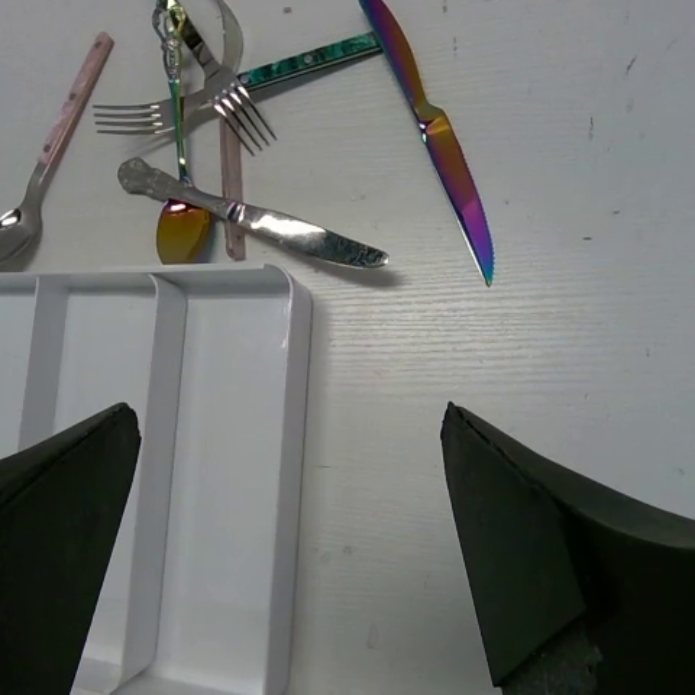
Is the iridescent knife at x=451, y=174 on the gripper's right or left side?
right
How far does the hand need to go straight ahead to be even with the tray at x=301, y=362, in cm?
14.3
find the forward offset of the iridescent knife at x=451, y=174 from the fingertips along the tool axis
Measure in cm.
23.4
